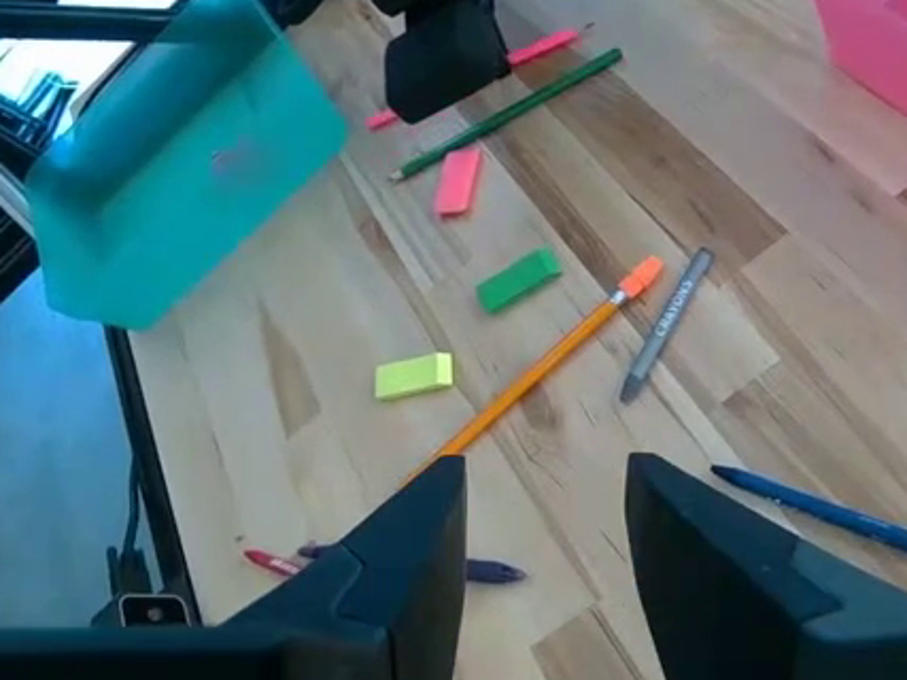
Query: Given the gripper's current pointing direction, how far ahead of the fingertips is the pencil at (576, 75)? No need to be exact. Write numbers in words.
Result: Thirty-seven centimetres.
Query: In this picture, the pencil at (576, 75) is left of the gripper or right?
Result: Right.
